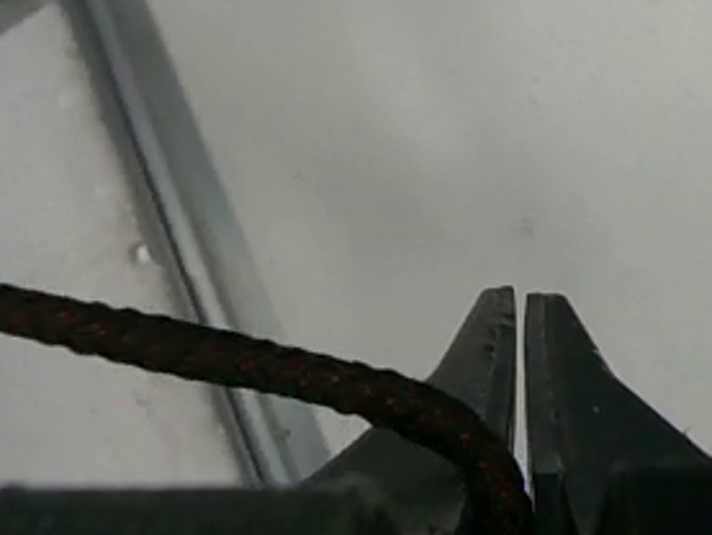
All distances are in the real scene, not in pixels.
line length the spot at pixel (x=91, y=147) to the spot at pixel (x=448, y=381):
41.8cm
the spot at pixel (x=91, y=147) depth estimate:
50.0cm
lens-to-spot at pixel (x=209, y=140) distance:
47.9cm
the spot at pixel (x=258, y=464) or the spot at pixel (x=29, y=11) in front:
the spot at pixel (x=258, y=464)
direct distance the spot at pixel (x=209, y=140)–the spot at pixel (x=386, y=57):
9.2cm
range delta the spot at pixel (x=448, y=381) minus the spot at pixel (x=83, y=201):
-38.8cm
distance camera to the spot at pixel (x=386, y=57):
44.6cm
